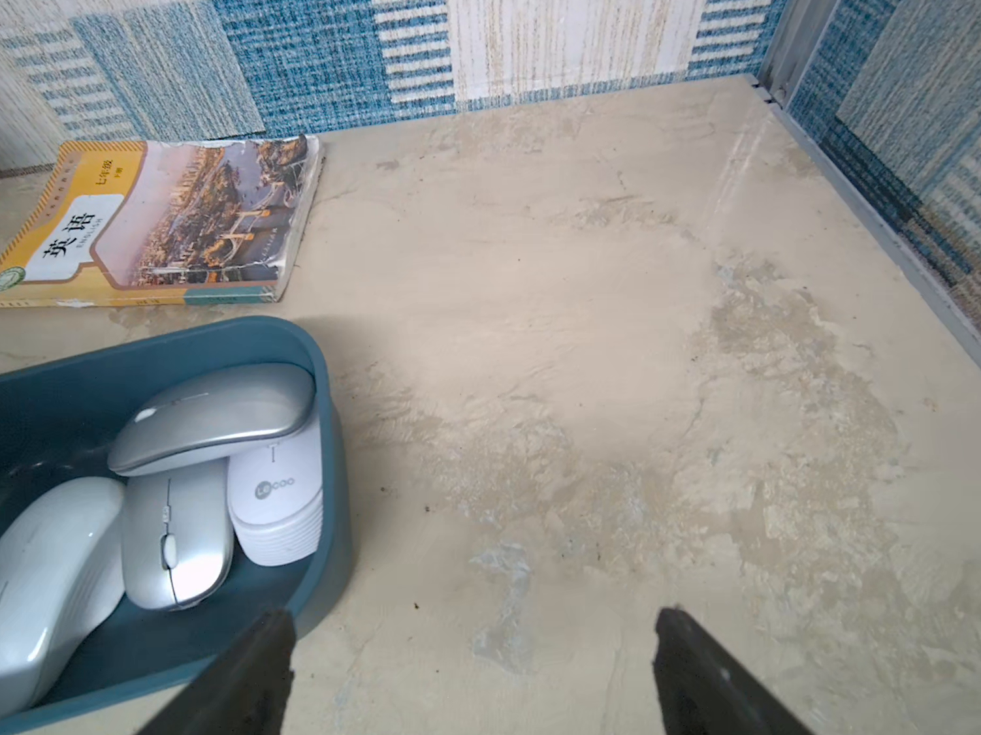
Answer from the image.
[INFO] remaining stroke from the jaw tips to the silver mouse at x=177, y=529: 4.5 inches
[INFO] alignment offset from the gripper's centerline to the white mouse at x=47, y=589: 8.5 inches left, 3.8 inches down
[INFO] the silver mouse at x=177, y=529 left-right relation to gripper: left
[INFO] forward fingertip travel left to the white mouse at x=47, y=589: 3.6 inches
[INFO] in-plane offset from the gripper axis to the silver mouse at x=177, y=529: 6.2 inches left, 3.1 inches down
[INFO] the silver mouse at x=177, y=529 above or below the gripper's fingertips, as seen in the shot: above
